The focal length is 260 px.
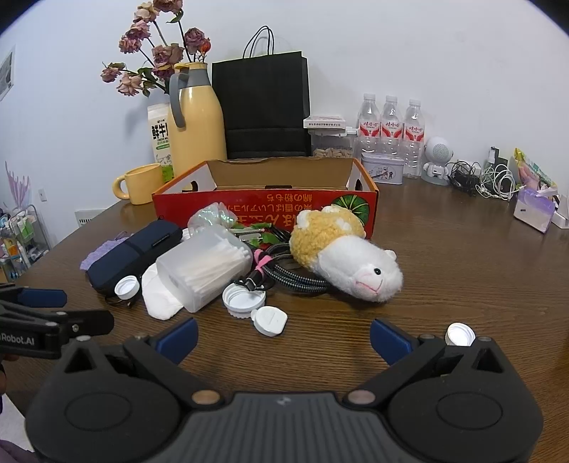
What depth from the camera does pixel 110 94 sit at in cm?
72.0

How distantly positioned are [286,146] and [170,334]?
24.03 inches

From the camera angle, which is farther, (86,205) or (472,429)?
(86,205)

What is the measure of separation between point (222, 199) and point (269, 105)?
385 mm

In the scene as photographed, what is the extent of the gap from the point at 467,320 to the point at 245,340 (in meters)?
0.219

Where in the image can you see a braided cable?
[292,274]

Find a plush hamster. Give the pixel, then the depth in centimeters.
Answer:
[349,256], 22.9 centimeters

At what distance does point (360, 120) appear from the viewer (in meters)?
0.614

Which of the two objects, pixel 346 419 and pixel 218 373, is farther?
pixel 218 373

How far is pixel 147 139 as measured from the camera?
0.803 meters

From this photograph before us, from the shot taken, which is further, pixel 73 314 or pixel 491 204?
pixel 491 204

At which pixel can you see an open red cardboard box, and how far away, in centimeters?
(263, 210), 35.1 centimeters

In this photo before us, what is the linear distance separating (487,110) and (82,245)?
3.502 feet

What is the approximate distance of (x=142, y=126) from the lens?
2.558ft

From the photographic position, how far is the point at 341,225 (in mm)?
251

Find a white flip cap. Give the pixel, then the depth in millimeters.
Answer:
(270, 321), 222 millimeters

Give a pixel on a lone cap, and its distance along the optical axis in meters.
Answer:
[461,334], 0.194 meters

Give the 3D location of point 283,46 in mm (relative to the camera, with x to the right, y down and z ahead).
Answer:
(-4, -593, 571)

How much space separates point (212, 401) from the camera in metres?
0.054

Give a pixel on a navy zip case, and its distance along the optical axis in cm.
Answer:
(135, 249), 29.0 cm

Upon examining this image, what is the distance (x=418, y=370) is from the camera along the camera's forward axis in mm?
66

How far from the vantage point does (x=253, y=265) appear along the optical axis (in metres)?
0.281

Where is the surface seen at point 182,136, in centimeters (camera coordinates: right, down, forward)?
(-22.8, -26.8, 51.6)
